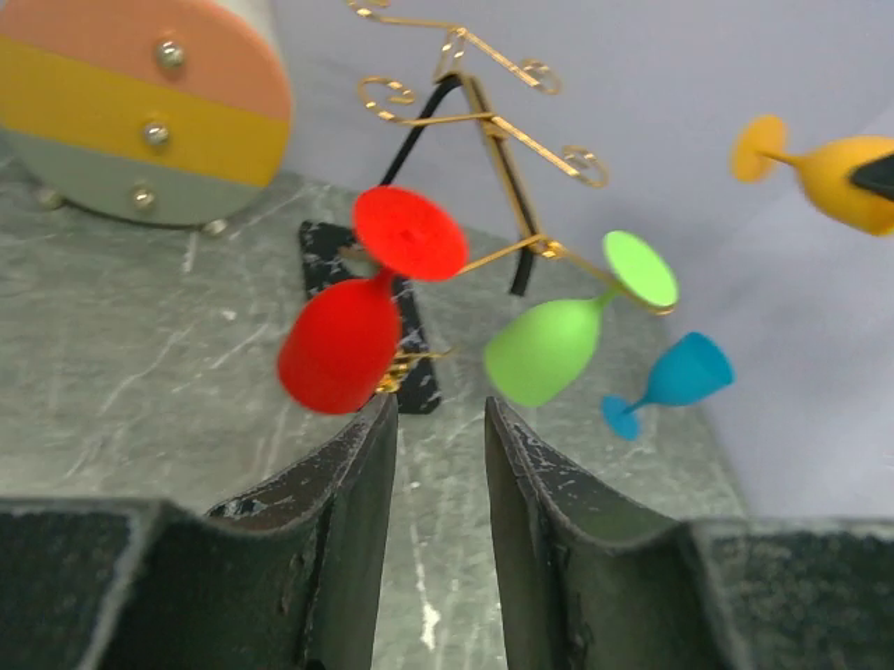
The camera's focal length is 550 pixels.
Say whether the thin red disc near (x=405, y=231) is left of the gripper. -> yes
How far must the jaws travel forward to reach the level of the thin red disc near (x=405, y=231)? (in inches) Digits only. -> 7.0
